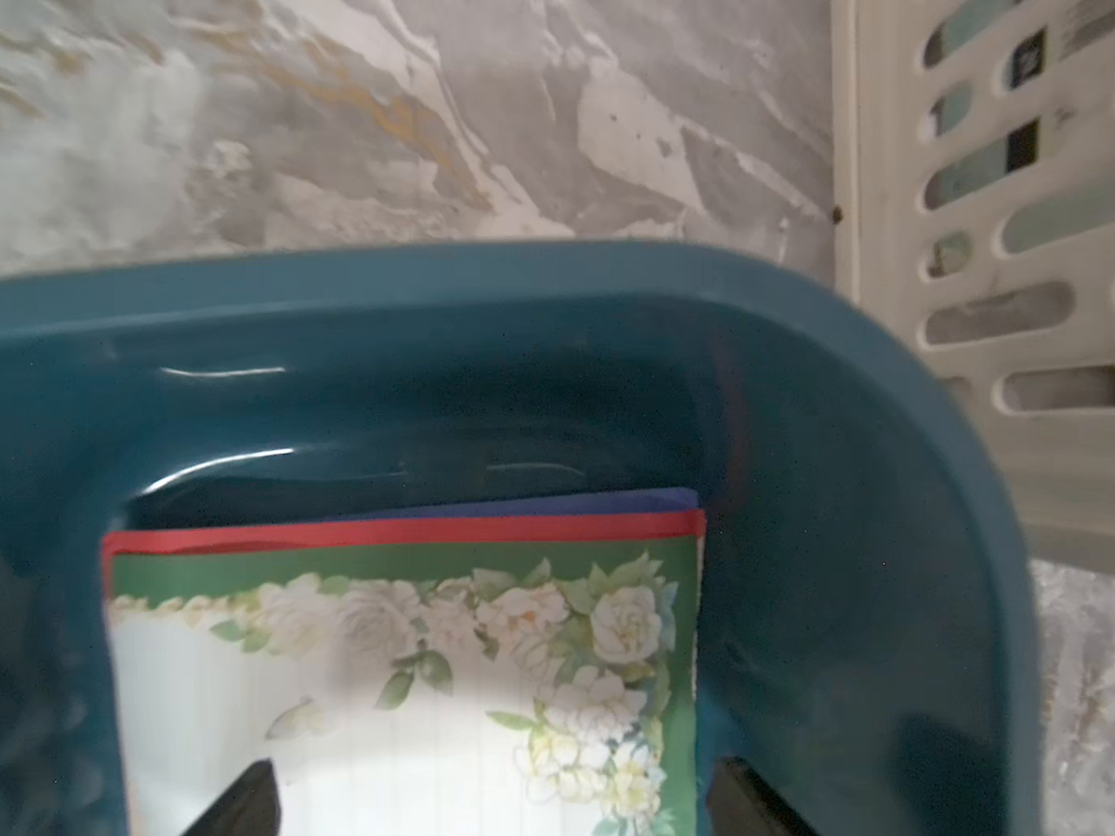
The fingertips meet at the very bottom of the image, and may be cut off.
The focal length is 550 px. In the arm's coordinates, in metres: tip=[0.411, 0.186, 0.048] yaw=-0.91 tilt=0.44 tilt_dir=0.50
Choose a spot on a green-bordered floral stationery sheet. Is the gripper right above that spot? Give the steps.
Green-bordered floral stationery sheet: pixel (459, 689)
Where the gripper would land: (498, 742)
Gap right in the image ≈ -0.008 m
Gap up in the image ≈ 0.010 m
Image right, in the arm's axes = (cos(yaw), sin(yaw)) = (cos(-0.91), sin(-0.91)) = (0.614, -0.790)
Image up, in the arm's axes = (-sin(yaw), cos(yaw)) = (0.790, 0.614)
Move = gap right × image right + gap up × image up = -0.008 × (0.614, -0.790) + 0.010 × (0.790, 0.614) = (0.003, 0.012) m
Target = tip + move = (0.411, 0.186) + (0.003, 0.012) = (0.414, 0.198) m
Distance to move = √(0.003² + 0.012²) = 0.012 m
Lined up (within 0.02 m)? 0.012 < 0.02, so yes
